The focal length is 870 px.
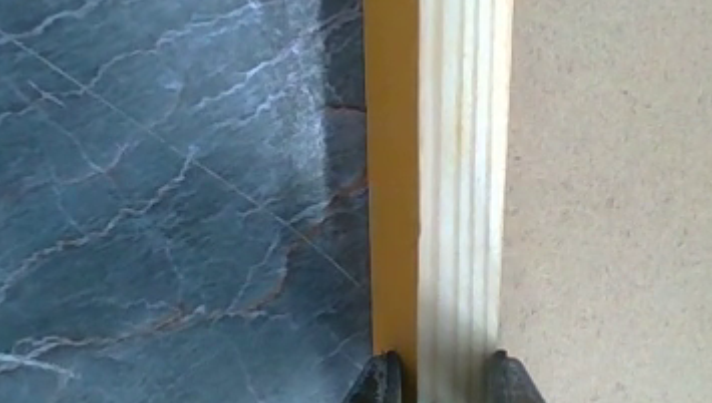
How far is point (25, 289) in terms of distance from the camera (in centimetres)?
12.8

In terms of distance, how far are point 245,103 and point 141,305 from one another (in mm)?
35

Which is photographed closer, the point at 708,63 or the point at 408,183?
the point at 408,183

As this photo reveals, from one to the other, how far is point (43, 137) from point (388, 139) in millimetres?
48

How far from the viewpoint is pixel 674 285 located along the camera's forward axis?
0.17 meters

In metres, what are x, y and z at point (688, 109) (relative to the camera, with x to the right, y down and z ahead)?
(0.062, -0.017, 0.156)

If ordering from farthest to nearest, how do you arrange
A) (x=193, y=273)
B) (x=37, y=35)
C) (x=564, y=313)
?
(x=564, y=313)
(x=193, y=273)
(x=37, y=35)

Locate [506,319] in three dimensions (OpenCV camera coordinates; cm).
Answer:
(2.8, 2.2, 15.7)

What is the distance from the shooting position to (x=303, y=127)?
13.5 cm

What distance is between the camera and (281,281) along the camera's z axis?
14.3cm

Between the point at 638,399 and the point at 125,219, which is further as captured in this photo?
the point at 638,399

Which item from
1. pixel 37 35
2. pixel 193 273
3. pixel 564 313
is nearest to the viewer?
pixel 37 35

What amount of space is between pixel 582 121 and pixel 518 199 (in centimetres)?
1.7

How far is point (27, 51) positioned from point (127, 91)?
1.3 centimetres

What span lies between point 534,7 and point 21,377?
0.313 ft

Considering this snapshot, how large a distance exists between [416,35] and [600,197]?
2.10 inches

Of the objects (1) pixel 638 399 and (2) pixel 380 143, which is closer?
(2) pixel 380 143

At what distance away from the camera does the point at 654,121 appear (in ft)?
0.51

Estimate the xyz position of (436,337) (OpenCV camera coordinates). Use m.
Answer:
(0.013, 0.022, 0.138)

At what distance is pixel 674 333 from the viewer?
0.18 meters

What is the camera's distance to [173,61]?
12.4 cm

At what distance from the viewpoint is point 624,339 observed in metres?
0.17

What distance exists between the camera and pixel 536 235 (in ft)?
0.50
